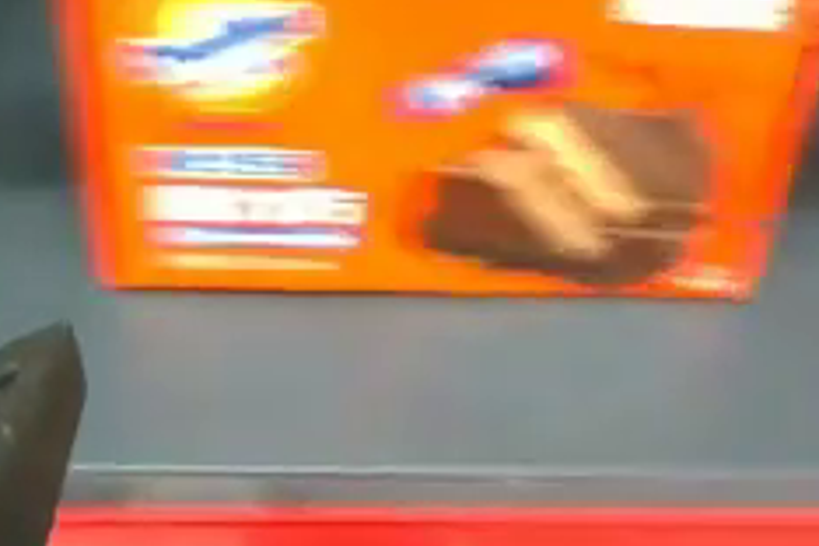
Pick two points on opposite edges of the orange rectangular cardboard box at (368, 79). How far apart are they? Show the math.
Real span ≈ 19.1 cm
Edges: (68, 74), (813, 88)
Span in pixels = √((813 - 68)² + (88 - 74)²) = 745 px
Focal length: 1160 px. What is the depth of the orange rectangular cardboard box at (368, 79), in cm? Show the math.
Depth = focal length × real span / span in pixels = 1160 × 19.1 / 745 = 29.7 cm
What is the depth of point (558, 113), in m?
0.305
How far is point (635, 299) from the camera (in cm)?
34.4
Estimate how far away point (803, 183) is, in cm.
40.4
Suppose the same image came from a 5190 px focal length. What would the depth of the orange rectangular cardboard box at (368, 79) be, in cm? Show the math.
Depth = focal length × real span / span in pixels = 5190 × 19.1 / 745 = 133.1 cm
